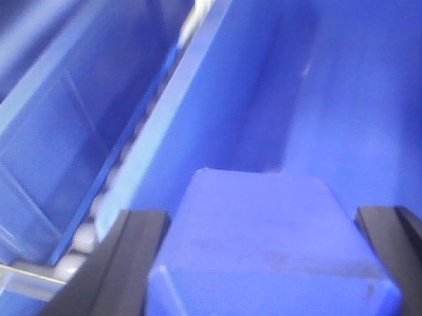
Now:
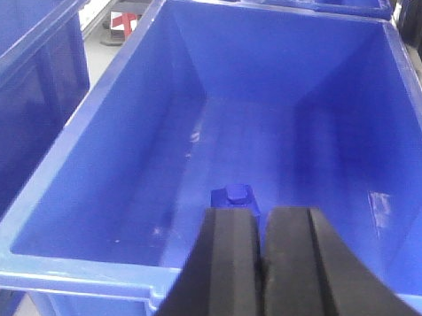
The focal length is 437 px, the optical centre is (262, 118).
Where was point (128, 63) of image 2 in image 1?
out of view
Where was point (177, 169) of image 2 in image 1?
[287, 106]
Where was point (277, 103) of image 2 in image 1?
[402, 30]
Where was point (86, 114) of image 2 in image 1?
[197, 53]
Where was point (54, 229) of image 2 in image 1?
[167, 184]
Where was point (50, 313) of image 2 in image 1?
hidden
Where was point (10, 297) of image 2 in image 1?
hidden
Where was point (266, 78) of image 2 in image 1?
[393, 0]
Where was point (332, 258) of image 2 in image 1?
on the gripper
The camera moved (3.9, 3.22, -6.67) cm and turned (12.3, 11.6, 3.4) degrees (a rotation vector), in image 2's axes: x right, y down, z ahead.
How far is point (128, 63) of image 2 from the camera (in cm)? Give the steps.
In image 1: out of view, so can't triangulate
Depth by eye ≈ 50.4 cm
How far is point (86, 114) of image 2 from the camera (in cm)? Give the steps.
In image 1: (197, 53)
Lens distortion: small
Without the rotation = (197, 53) rotated by (-12.3, -11.6, -3.4) degrees = (102, 154)
Parallax in y = 154 - 114 = 40 px
Pixels from centre = 154 - 118 = 36 px
Depth = (focal length * move down - pixels from centre * move ahead) / parallax = (437 * 3.22 - 36 * (-6.67)) / 40 = (1407.14 - (-240.12)) / 40 = 1647.26 / 40 = 41.2 cm
